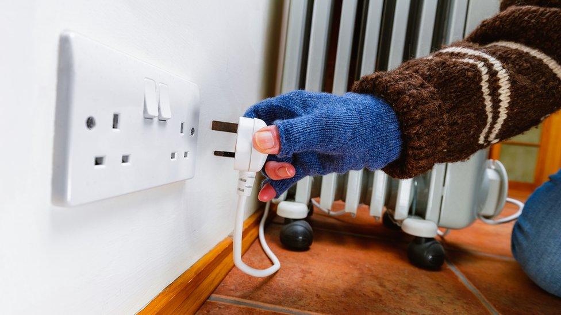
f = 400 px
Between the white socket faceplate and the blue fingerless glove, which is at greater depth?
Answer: In terms of distance to the camera, between the white socket faceplate and the blue fingerless glove the larger belongs to the blue fingerless glove.
